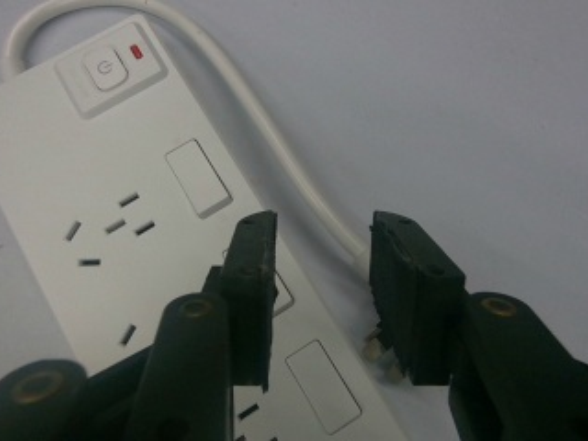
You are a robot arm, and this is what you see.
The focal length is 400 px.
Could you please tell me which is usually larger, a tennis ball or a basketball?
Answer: A basketball.
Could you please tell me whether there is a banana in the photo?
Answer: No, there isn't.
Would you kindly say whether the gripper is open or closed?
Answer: The gripper is open.
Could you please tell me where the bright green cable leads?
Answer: The cable is white, not green.
distance camera pixel (76, 109)
Round it.
Answer: About 15 centimetres.
What's nearer the camera in this picture, pixel (432, 327) or the power button at (101, 70)?
Answer: Pixel (432, 327) is the nearer one.
how far away is pixel (63, 346) from the camera in this shot
Round it.
Answer: About 16 centimetres.
